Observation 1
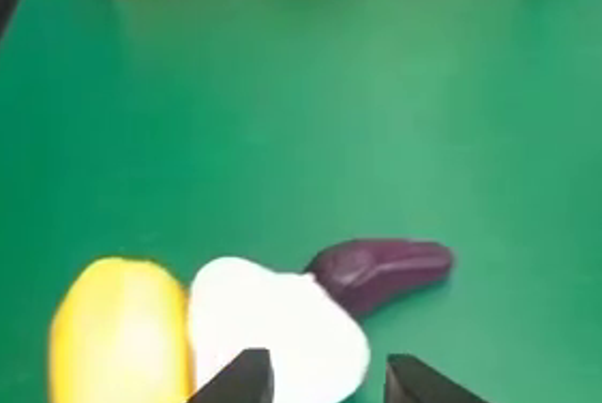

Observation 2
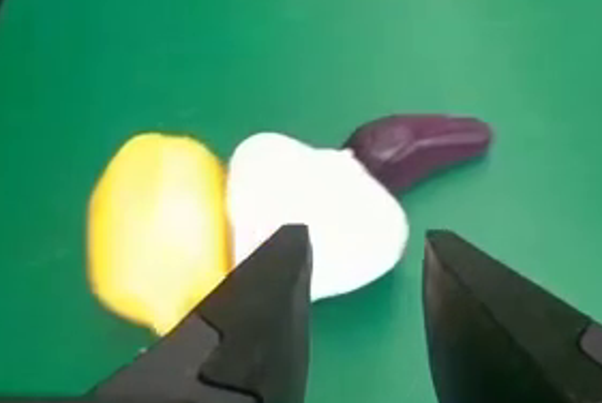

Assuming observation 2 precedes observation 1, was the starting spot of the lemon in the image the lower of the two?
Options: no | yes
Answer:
no
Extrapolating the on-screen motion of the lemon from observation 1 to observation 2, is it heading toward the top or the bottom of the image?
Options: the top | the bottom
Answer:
the top
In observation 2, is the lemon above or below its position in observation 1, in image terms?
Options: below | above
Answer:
above
